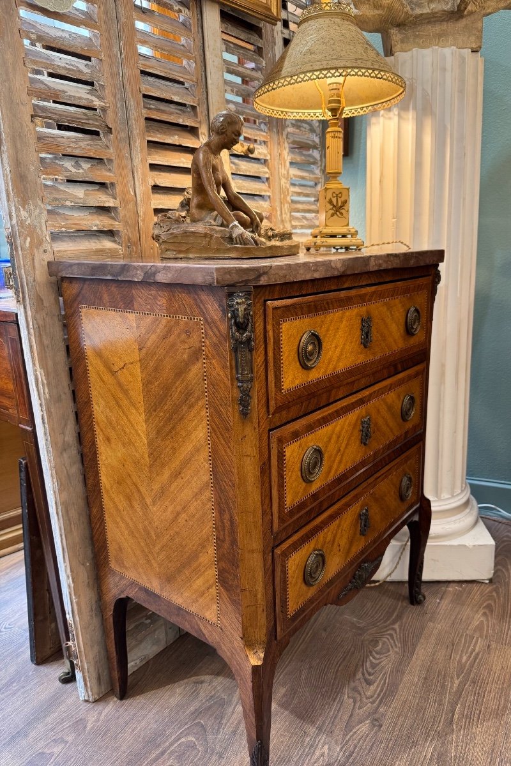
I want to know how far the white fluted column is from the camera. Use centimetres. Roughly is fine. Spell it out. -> Two hundred twenty-one centimetres
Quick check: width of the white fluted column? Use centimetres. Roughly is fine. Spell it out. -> Thirty-four centimetres
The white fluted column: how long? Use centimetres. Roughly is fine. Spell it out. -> One hundred fifty-nine centimetres
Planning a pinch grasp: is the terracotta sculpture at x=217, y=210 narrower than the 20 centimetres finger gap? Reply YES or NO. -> NO
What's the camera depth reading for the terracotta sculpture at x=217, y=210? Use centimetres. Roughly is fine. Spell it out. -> One hundred sixty-two centimetres
